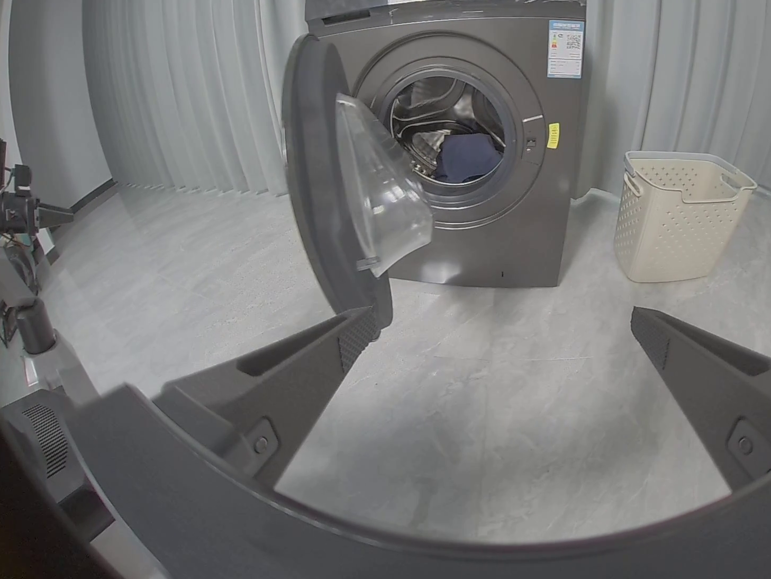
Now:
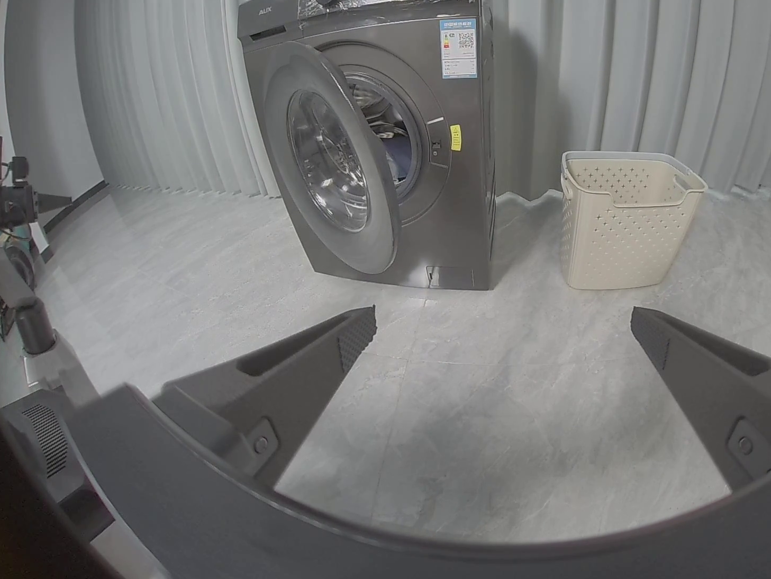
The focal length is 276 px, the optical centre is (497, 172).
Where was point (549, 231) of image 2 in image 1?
[598, 229]
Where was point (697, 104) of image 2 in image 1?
[730, 108]
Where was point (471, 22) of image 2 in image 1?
[579, 25]
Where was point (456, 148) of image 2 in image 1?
[552, 145]
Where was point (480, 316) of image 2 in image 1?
[552, 312]
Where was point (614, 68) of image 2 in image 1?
[658, 72]
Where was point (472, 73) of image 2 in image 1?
[577, 73]
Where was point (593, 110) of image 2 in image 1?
[638, 112]
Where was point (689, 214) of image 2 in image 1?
[740, 210]
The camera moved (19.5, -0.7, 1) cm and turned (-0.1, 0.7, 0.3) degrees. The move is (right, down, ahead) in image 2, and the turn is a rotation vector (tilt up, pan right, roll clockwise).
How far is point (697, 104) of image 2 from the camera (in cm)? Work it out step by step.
Match in image 1: (730, 108)
Lens distortion: too large to triangulate
Depth ≈ 104.3 cm
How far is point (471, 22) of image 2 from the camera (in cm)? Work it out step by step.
Match in image 1: (579, 25)
Lens distortion: too large to triangulate
Depth ≈ 46.5 cm
